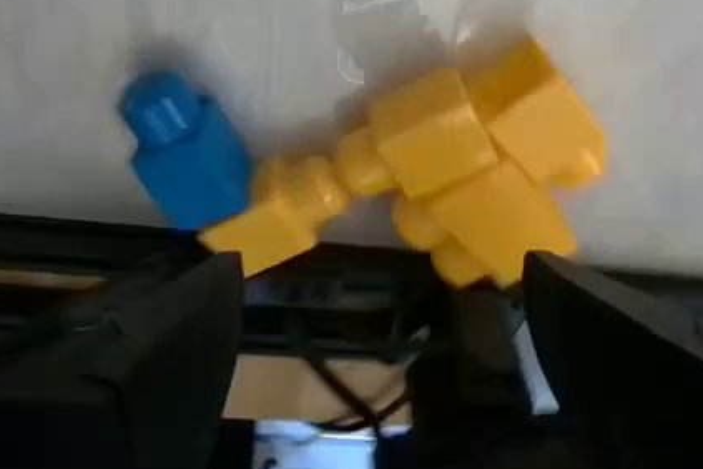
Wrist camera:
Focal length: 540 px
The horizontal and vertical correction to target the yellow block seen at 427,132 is 2.4 centimeters right and 0.3 centimeters up.
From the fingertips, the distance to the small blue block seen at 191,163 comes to 12.1 centimeters.
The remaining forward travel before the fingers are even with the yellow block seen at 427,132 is 9.9 centimeters.
